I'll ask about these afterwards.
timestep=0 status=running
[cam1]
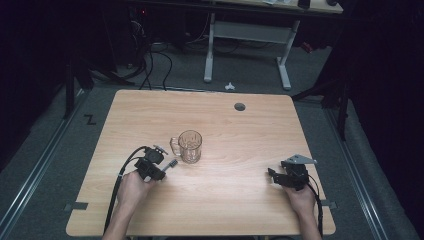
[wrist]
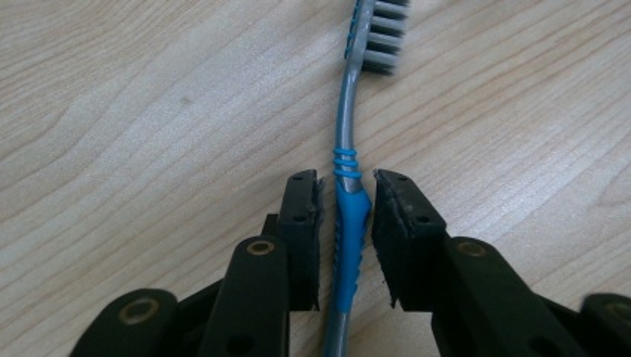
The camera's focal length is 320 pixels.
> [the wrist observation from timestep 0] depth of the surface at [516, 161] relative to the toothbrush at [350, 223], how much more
about 0.026 metres
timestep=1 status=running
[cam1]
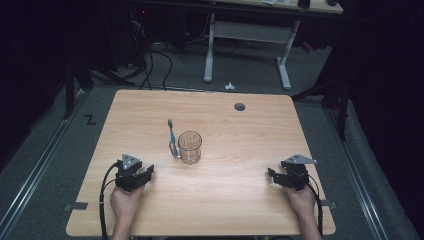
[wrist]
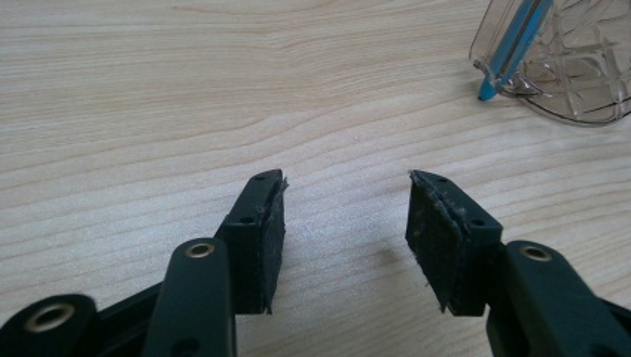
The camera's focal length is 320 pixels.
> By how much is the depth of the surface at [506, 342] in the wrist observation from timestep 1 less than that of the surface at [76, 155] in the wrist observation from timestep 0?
0.048 metres
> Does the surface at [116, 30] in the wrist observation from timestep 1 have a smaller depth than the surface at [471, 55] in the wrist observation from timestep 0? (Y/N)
N
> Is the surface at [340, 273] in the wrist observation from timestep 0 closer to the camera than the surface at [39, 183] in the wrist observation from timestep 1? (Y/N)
Y
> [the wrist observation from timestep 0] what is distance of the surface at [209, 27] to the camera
about 0.113 metres
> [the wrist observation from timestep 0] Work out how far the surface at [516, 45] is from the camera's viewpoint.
about 0.114 metres
